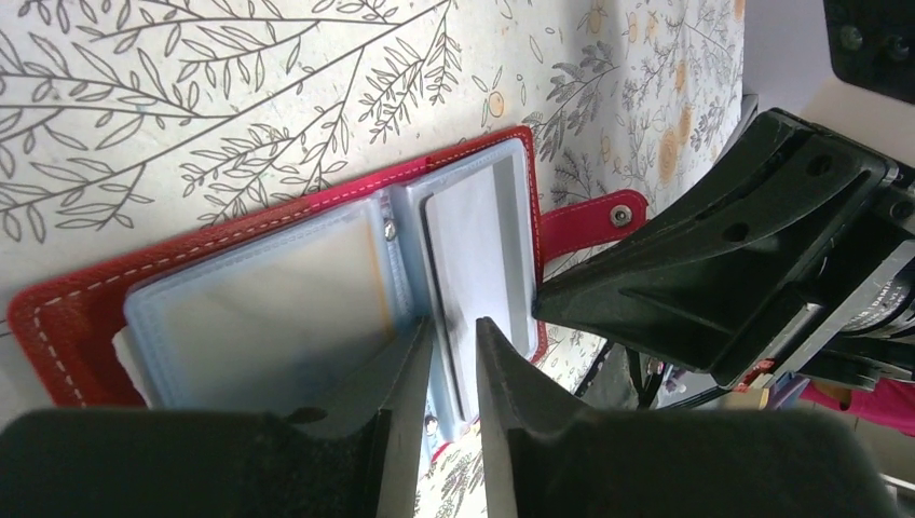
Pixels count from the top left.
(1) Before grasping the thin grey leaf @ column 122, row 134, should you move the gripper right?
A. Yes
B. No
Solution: B
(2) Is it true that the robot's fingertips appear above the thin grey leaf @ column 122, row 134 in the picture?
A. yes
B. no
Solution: B
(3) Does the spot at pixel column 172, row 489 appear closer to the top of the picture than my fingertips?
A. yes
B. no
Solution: B
